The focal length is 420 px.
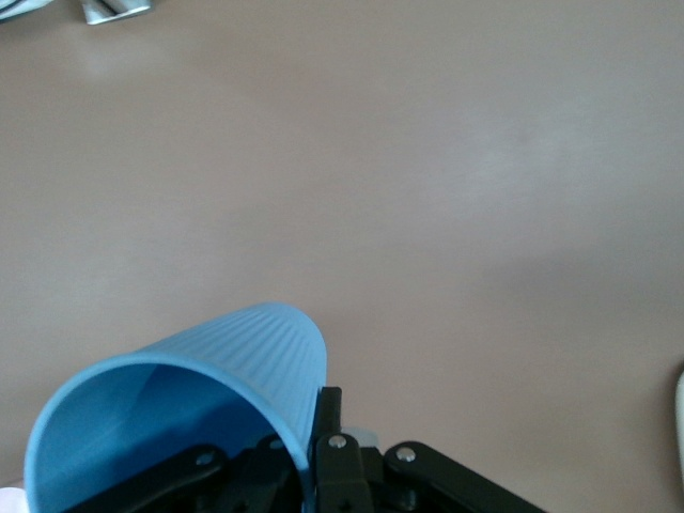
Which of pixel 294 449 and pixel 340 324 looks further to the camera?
pixel 340 324

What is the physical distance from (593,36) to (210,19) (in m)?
0.460

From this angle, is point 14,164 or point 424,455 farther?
point 14,164

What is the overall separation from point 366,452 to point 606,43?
553 millimetres

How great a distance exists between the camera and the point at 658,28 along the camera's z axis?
1.534ft

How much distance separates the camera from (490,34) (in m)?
0.484

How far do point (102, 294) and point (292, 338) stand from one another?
477 millimetres

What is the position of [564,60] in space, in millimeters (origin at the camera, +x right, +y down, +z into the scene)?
(257, -231, 478)

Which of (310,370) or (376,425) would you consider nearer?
(310,370)

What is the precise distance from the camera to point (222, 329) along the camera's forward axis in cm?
14.9

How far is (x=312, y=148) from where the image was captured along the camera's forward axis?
510mm

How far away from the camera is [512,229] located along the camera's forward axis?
1.618ft

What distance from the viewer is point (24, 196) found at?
0.545 meters

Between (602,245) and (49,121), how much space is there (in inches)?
28.04

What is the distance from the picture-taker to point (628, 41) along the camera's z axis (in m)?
0.471

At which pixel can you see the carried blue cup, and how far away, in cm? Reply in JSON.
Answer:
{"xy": [182, 410], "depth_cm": 17.4}

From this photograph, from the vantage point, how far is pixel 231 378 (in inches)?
4.28

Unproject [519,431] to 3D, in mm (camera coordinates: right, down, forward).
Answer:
(215, 213, 504)
